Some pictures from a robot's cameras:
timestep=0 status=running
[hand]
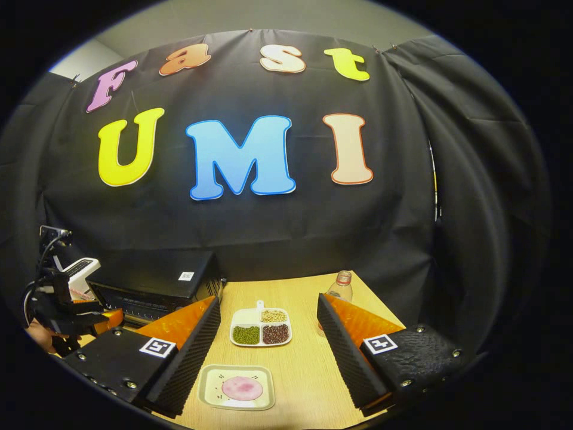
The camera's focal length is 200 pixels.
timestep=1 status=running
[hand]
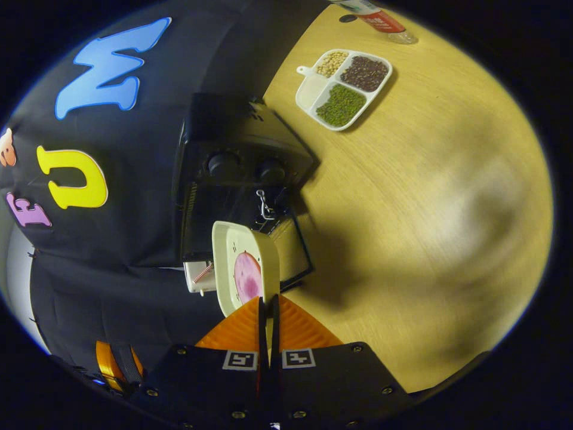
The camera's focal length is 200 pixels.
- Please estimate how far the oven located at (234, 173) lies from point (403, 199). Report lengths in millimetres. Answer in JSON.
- {"estimate_mm": 195}
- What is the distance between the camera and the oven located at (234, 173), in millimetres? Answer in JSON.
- {"estimate_mm": 220}
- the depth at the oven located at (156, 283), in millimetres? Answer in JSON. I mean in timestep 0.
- {"estimate_mm": 331}
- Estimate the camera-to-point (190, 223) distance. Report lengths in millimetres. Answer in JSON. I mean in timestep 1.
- {"estimate_mm": 273}
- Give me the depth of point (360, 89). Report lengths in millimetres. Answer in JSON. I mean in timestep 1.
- {"estimate_mm": 182}
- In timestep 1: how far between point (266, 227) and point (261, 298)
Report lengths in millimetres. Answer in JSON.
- {"estimate_mm": 209}
